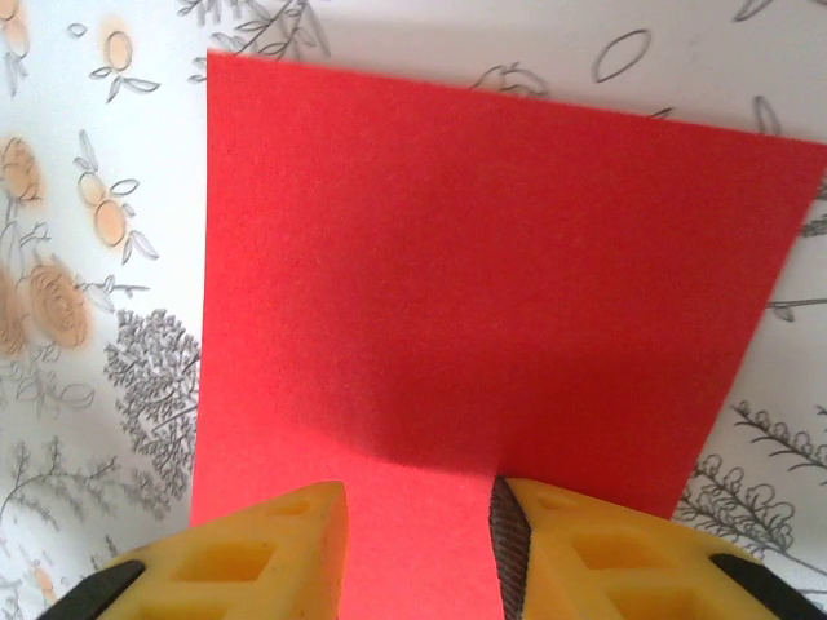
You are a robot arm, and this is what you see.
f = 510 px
**Question:** I'm trying to aim at the red paper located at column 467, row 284 — tell me the sideways and up/down shift. Roughly is fine.
**Answer:** 8 millimetres right / 38 millimetres up

**Question:** find the forward offset of the red paper from the fingertips along the approach axis
Roughly is fine.
**Answer:** 12 millimetres

